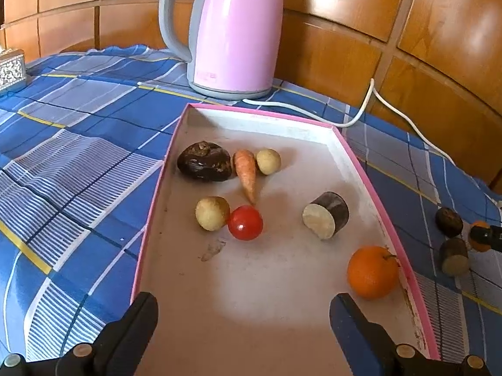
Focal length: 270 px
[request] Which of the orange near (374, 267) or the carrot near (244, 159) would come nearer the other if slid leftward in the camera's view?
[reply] The orange.
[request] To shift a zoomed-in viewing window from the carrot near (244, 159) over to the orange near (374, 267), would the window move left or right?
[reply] Right.
